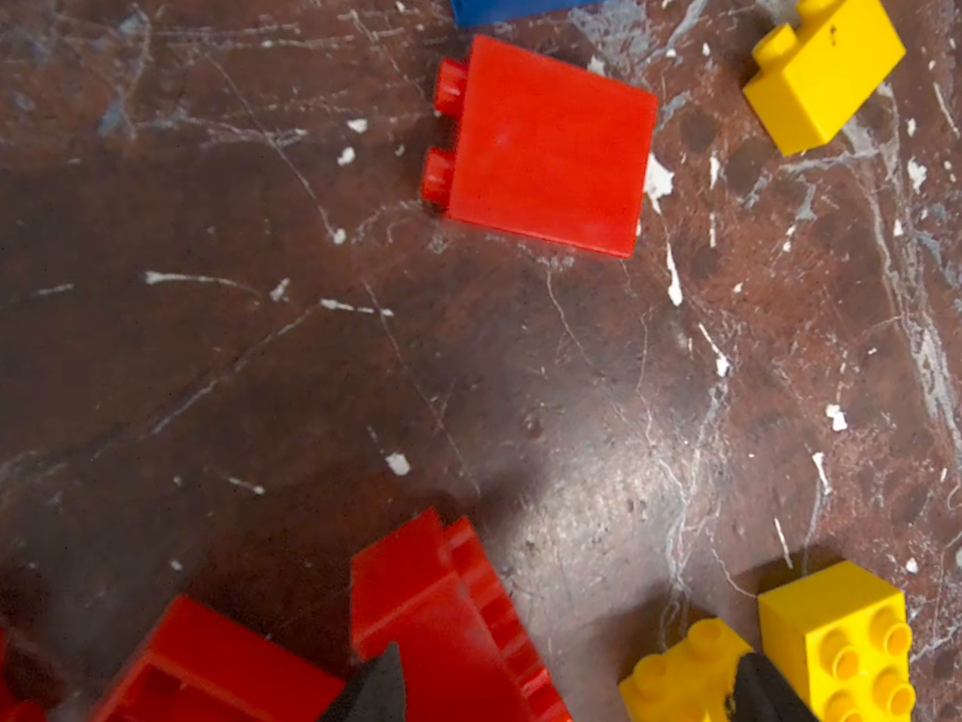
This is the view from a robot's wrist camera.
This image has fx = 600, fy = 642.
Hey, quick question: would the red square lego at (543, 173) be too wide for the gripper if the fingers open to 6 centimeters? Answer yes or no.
no
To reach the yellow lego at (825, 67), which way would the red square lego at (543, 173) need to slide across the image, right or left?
right
